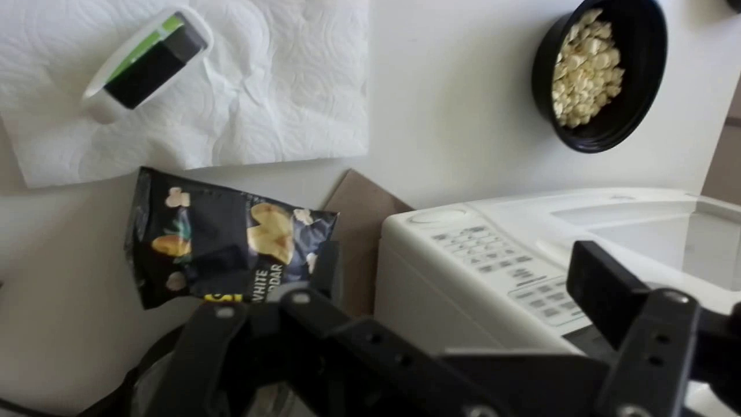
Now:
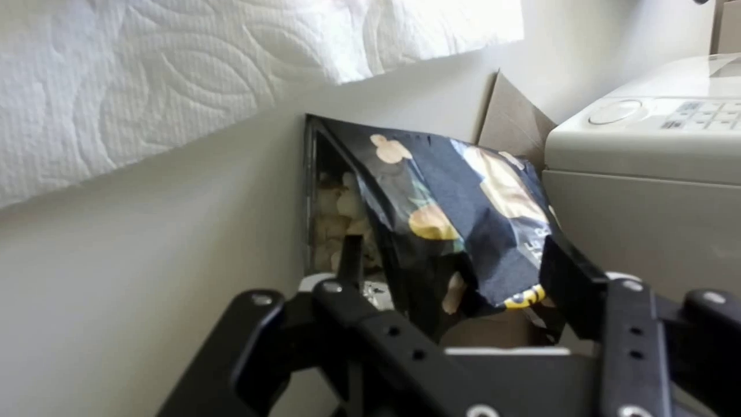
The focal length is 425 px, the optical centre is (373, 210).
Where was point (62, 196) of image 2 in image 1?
[60, 188]
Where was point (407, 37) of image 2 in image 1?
[239, 152]
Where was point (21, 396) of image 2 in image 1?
[28, 255]
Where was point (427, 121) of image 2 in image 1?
[279, 190]
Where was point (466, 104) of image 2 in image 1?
[318, 185]
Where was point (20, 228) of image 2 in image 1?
[42, 196]
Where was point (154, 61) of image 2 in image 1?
[103, 147]
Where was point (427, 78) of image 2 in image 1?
[283, 166]
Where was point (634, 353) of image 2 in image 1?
on the gripper
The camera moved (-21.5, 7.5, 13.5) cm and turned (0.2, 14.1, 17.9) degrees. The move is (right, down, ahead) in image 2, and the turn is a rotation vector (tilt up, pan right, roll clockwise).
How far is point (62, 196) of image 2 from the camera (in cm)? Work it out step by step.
In image 1: (60, 188)
Lens distortion: small
With the camera's turn undone = (60, 188) rotated by (-0.2, -14.1, -17.9) degrees = (-128, 326)
Parallax in x = -128 - 62 = -190 px
Pixels from centre = -128 - 373 = -501 px
Depth = (focal length * move right - pixels from centre * move ahead) / parallax = (425 * (-21.5) - (-501) * 13.5) / (-190) = (-9137.5 - (-6763.5)) / (-190) = -2374 / (-190) = 12.5 cm
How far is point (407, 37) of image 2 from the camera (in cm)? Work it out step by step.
In image 1: (239, 152)
Lens distortion: small
With the camera's turn undone = (239, 152) rotated by (-0.2, -14.1, -17.9) degrees = (100, 213)
Parallax in x = 100 - 407 = -307 px
Pixels from centre = 100 - 373 = -273 px
Depth = (focal length * move right - pixels from centre * move ahead) / parallax = (425 * (-21.5) - (-273) * 13.5) / (-307) = (-9137.5 - (-3685.5)) / (-307) = -5452 / (-307) = 17.8 cm
